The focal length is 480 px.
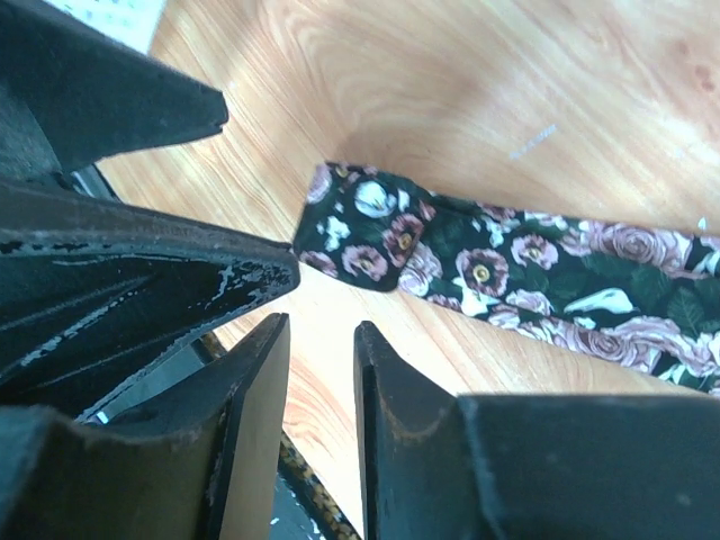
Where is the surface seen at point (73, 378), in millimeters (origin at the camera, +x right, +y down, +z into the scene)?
(-63, 24, 104)

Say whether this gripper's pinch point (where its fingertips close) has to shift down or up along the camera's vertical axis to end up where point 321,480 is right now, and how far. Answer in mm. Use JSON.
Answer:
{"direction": "down", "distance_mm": 111}

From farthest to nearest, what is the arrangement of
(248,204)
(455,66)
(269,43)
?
1. (248,204)
2. (269,43)
3. (455,66)

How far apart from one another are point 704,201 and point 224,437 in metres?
0.20

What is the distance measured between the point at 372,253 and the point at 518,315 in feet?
0.25

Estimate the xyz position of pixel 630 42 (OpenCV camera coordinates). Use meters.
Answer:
(0.103, -0.087, 0.187)

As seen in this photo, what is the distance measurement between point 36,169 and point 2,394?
0.279 ft

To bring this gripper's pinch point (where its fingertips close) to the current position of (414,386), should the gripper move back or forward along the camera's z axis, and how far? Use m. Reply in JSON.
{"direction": "back", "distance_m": 0.059}

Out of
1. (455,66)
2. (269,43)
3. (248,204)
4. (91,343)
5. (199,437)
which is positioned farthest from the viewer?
(248,204)

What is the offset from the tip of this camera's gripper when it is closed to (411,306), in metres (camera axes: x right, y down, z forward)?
(0.038, 0.001, 0.098)

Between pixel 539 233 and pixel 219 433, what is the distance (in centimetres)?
17.1

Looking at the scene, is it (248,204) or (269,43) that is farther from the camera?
(248,204)

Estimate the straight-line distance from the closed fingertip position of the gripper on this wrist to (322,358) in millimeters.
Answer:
131

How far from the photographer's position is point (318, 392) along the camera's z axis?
0.28 metres

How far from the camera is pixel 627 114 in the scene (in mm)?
192

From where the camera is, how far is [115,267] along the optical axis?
3.45 inches

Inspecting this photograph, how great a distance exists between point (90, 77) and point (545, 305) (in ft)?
0.60

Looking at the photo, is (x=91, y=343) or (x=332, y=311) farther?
(x=332, y=311)

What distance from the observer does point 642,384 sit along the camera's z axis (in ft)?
0.68

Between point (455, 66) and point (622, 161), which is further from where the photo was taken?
point (455, 66)

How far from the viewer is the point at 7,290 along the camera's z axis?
0.08 m

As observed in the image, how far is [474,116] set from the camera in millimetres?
216

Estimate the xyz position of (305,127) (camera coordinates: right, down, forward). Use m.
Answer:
(-0.029, -0.075, 0.253)

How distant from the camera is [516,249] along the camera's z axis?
8.15 inches

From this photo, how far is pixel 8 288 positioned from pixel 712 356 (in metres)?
0.22

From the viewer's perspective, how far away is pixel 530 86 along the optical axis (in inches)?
8.06

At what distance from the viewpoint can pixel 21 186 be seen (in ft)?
0.25
